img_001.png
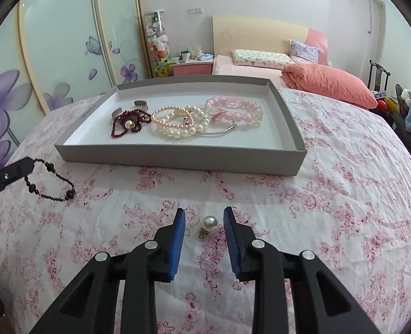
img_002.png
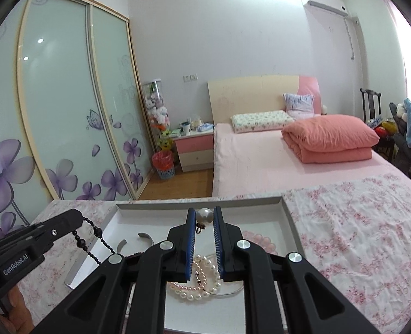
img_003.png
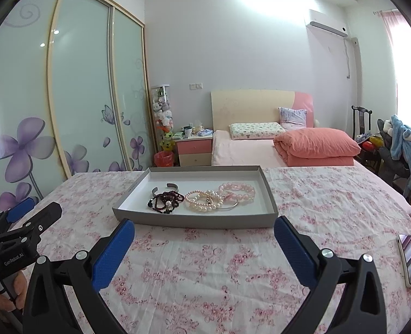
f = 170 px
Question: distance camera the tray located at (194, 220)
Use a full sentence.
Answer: The distance from the camera to the tray located at (194, 220) comes out to 281 millimetres.

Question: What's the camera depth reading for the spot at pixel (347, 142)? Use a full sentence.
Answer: The range from the camera to the spot at pixel (347, 142) is 974 millimetres.

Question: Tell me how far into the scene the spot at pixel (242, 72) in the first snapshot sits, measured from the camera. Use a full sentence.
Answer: Seen from the camera, the spot at pixel (242, 72) in the first snapshot lies at a depth of 1257 millimetres.

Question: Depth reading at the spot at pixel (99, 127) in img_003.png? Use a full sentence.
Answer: The depth of the spot at pixel (99, 127) in img_003.png is 1227 millimetres.

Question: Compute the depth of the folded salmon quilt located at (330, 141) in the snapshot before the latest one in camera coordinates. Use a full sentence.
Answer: Along the camera's viewing axis, the folded salmon quilt located at (330, 141) in the snapshot before the latest one is 819 millimetres out.

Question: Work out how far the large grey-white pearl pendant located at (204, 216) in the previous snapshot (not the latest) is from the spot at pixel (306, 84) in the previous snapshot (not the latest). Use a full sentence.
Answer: As the crow flies, the large grey-white pearl pendant located at (204, 216) in the previous snapshot (not the latest) to the spot at pixel (306, 84) in the previous snapshot (not the latest) is 2322 millimetres.

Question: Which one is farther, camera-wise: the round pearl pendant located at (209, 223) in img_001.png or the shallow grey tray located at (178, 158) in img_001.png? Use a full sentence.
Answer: For the round pearl pendant located at (209, 223) in img_001.png versus the shallow grey tray located at (178, 158) in img_001.png, the deeper object is the shallow grey tray.

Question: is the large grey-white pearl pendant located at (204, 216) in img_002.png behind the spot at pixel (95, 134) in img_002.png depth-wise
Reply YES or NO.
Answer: NO

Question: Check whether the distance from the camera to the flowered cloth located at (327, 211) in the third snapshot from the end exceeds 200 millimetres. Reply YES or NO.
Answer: NO

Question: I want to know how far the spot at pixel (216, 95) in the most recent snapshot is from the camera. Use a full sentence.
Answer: The spot at pixel (216, 95) in the most recent snapshot has a depth from the camera of 2085 millimetres.

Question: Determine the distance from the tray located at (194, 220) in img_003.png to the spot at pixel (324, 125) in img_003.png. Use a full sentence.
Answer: Going straight from the tray located at (194, 220) in img_003.png to the spot at pixel (324, 125) in img_003.png covers 2773 millimetres.

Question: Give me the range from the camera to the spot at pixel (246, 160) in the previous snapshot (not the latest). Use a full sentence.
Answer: The picture puts the spot at pixel (246, 160) in the previous snapshot (not the latest) at a depth of 1129 millimetres.

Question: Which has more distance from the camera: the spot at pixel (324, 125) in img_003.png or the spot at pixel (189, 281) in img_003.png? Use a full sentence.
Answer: Of the spot at pixel (189, 281) in img_003.png and the spot at pixel (324, 125) in img_003.png, the one sitting further away is the spot at pixel (324, 125) in img_003.png.

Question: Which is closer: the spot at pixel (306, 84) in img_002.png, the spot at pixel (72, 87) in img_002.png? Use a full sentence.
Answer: Looking at the spot at pixel (306, 84) in img_002.png and the spot at pixel (72, 87) in img_002.png, what sits nearer the lens is the spot at pixel (72, 87) in img_002.png.

